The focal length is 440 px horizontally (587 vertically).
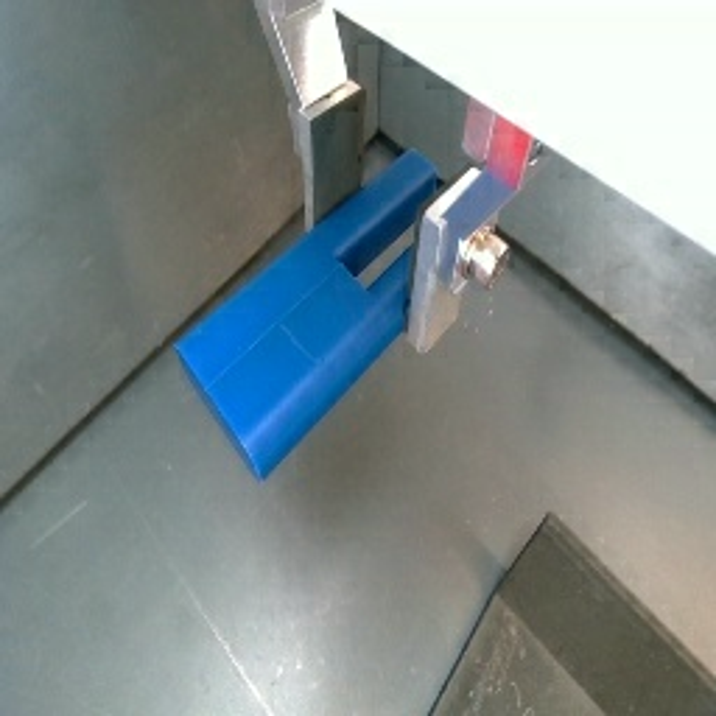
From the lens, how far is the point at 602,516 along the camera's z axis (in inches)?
9.13

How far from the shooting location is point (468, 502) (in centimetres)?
23.4

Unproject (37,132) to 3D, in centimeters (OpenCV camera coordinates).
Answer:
(-15.6, -8.6, 21.7)

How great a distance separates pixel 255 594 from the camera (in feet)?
0.709

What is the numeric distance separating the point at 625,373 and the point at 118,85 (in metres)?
0.316

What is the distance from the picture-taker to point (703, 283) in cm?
24.5

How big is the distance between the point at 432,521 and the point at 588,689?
8.7 cm

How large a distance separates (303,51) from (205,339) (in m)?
0.069

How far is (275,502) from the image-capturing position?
0.765ft

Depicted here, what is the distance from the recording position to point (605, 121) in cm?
6.4

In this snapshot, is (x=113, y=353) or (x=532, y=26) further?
(x=113, y=353)

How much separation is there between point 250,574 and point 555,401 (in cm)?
18.6

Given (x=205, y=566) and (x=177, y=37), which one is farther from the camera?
(x=177, y=37)

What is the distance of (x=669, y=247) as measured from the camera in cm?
25.1

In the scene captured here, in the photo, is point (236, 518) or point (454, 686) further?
point (236, 518)

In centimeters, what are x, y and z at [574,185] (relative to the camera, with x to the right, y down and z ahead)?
(14.0, -8.2, 27.1)

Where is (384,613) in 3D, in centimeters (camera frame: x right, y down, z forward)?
(1.7, 9.3, 21.3)

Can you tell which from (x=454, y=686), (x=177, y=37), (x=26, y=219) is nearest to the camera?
(x=454, y=686)

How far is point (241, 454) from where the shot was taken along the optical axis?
0.401ft

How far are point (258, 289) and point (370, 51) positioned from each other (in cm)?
24.1

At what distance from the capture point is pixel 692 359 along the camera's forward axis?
0.820 ft

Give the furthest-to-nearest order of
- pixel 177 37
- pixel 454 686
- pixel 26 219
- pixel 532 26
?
pixel 177 37
pixel 26 219
pixel 454 686
pixel 532 26

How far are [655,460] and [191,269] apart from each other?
11.08 inches
